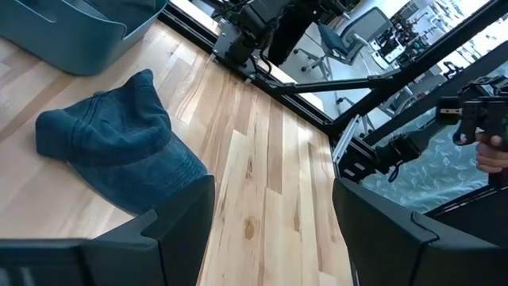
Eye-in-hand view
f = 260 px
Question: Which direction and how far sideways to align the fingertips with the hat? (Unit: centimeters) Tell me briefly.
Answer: Looks like 18.6 centimetres to the left.

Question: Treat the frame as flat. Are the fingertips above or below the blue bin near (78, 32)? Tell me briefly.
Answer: The fingertips appear below the blue bin near (78, 32) in the frame.

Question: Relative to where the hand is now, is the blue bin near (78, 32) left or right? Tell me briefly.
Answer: Left, no doubt.

